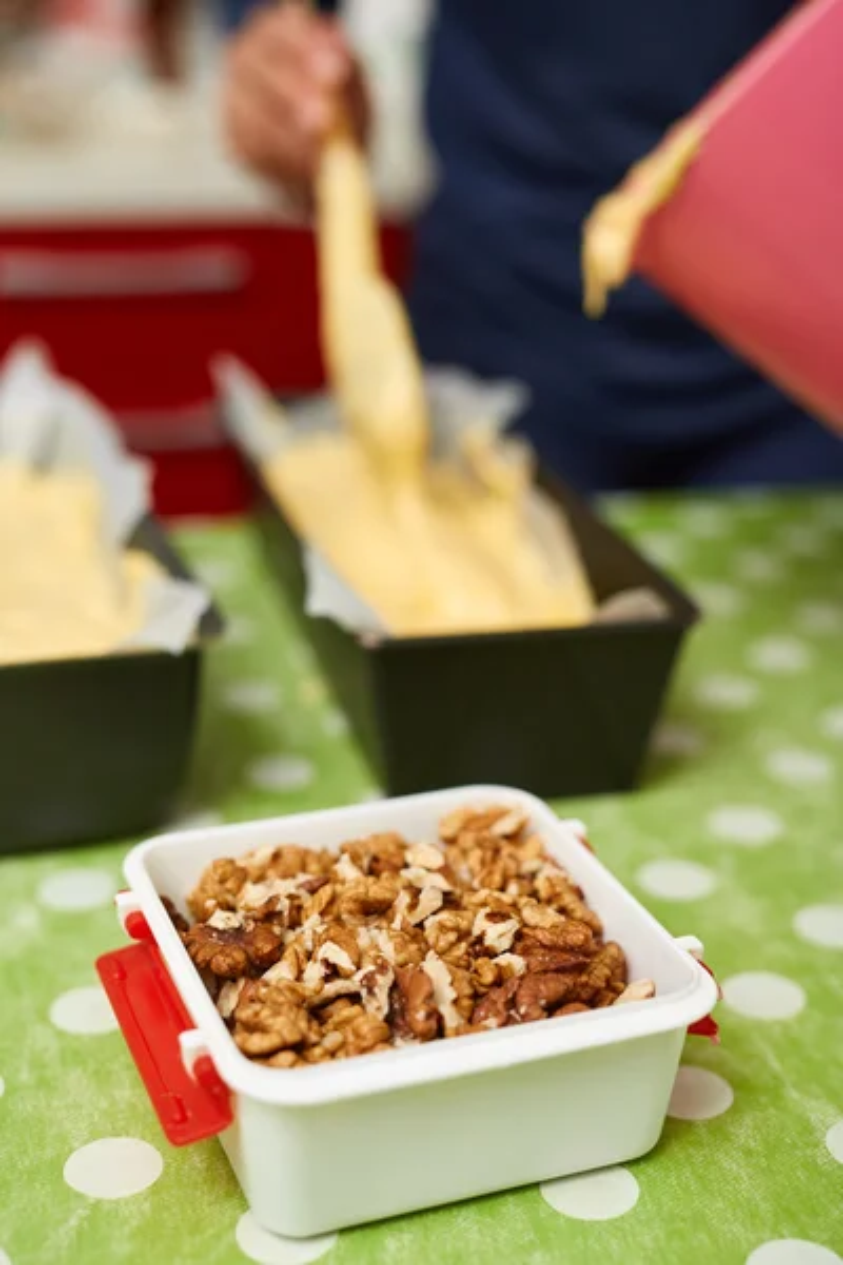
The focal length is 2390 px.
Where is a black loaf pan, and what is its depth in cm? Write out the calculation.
Location: (504, 677)
Edge pixels: (323, 669), (664, 690)
Size in the image = sqrt((664 - 323)^2 + (690 - 669)^2) = 342 px
Real size ≈ 10.9 cm
Depth = focal length * real size / size in the image = 2390 * 10.9 / 342 = 76.2 cm
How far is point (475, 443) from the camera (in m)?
0.963
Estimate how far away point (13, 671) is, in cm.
69.9
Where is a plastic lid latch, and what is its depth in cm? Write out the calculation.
Location: (161, 1044)
Edge pixels: (121, 949), (205, 1137)
Size in the image = sqrt((205 - 121)^2 + (1137 - 949)^2) = 206 px
Real size ≈ 5.1 cm
Depth = focal length * real size / size in the image = 2390 * 5.1 / 206 = 59.2 cm
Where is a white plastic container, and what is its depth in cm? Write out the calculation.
Location: (407, 1091)
Edge pixels: (121, 1023), (673, 1069)
Size in the image = sqrt((673 - 121)^2 + (1069 - 1023)^2) = 554 px
Real size ≈ 13.4 cm
Depth = focal length * real size / size in the image = 2390 * 13.4 / 554 = 57.8 cm
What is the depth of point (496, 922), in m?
0.616
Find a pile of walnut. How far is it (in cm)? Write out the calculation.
Location: (397, 943)
Edge pixels: (190, 956), (599, 930)
Size in the image = sqrt((599 - 190)^2 + (956 - 930)^2) = 410 px
Real size ≈ 10.4 cm
Depth = focal length * real size / size in the image = 2390 * 10.4 / 410 = 60.6 cm
